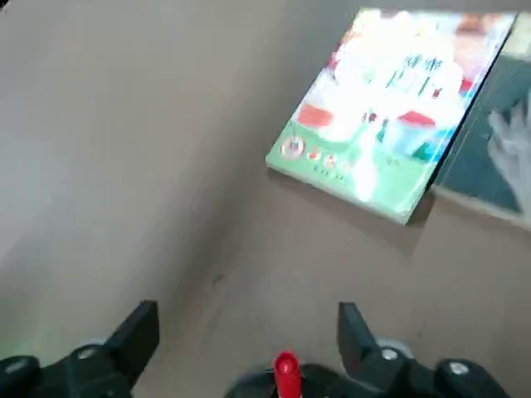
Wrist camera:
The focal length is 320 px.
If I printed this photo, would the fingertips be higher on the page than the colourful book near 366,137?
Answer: nope
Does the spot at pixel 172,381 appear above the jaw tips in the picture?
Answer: nope
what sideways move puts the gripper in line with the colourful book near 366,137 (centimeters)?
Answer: right by 11.0 cm
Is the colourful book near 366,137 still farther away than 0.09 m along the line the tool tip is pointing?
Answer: yep
